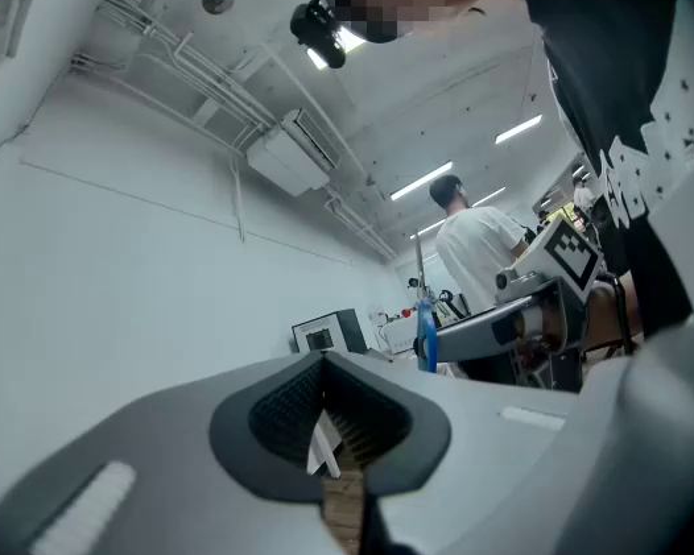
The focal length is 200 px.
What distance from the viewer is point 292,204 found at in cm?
271.7

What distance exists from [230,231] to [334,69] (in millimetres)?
2121

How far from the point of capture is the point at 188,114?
1.11m

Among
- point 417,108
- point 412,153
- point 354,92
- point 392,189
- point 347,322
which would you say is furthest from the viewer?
point 392,189

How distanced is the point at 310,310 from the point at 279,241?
80.9 cm

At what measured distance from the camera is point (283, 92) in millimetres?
1571

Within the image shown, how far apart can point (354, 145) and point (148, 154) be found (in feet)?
8.88

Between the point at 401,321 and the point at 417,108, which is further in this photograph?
the point at 417,108

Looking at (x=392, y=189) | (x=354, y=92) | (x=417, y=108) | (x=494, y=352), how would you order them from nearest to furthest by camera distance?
(x=494, y=352)
(x=354, y=92)
(x=417, y=108)
(x=392, y=189)

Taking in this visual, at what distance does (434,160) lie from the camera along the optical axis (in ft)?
12.98

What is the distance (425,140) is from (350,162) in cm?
163.2

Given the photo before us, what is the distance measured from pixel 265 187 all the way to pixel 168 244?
1.62 meters

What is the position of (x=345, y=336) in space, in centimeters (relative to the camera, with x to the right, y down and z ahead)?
(-1.0, 41.6, 138.6)

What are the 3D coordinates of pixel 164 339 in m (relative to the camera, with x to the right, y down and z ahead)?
(-0.888, 0.339, 0.741)

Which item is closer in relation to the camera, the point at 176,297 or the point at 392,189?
the point at 176,297

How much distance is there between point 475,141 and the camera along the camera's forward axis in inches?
146.06

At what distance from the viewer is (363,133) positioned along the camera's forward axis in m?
2.55

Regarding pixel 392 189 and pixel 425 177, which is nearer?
pixel 425 177

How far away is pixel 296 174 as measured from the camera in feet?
6.83

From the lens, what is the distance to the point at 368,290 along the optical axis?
13.941 ft

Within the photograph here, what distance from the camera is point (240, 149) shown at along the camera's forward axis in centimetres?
172.7

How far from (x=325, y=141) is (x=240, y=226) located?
4.417 ft

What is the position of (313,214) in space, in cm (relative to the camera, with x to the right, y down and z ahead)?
(-57.5, -110.2, 330.5)
